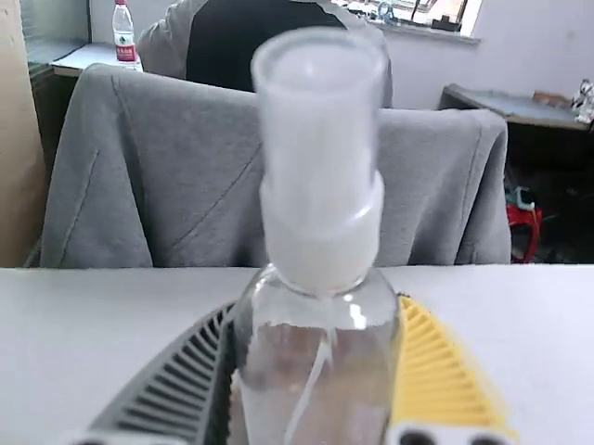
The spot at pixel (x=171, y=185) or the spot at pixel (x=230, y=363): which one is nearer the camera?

The spot at pixel (x=230, y=363) sits closer.

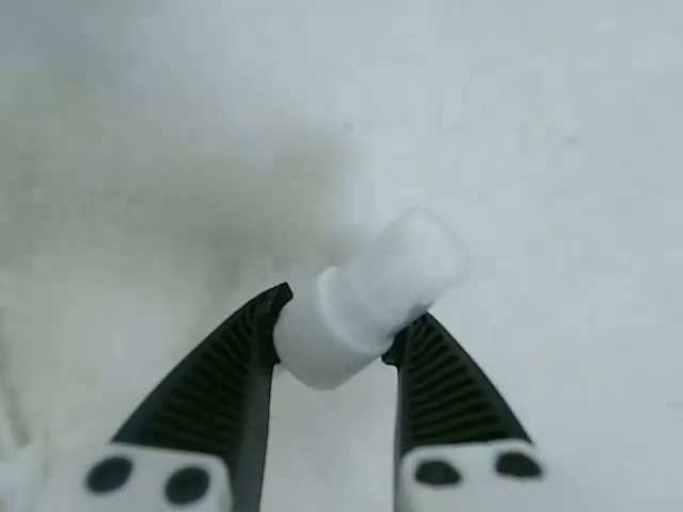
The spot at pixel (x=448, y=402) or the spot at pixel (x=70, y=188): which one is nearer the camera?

The spot at pixel (x=448, y=402) sits closer.

